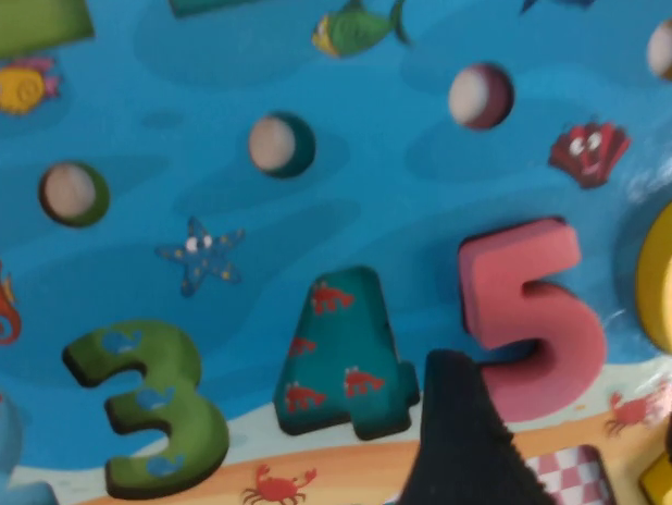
Q: Locate the board with one point.
A: (365, 157)
Q: Report the depth value at the spot at (419, 39). Tell me briefly.
A: 126 millimetres or so.
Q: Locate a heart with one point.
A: I don't see the heart anywhere in the frame.
